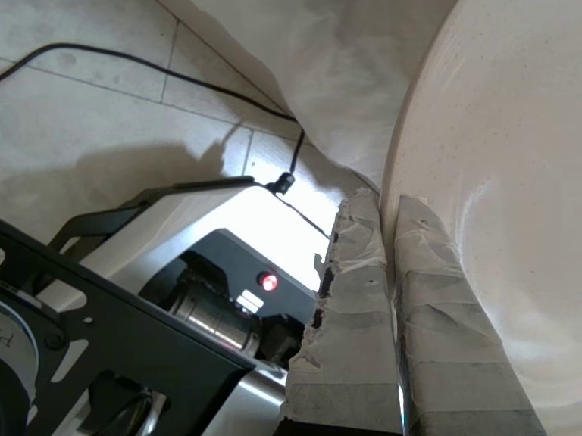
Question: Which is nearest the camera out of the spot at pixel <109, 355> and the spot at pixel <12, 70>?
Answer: It's the spot at pixel <109, 355>.

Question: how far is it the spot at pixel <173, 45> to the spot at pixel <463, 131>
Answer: Just about 88.2 cm.

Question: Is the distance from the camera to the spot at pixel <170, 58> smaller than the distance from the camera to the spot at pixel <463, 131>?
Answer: nope

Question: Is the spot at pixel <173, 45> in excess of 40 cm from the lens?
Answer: yep

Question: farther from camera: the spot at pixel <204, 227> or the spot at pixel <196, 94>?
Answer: I think the spot at pixel <196, 94>.

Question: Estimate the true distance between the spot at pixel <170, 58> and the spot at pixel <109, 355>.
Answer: Approximately 74.1 cm.

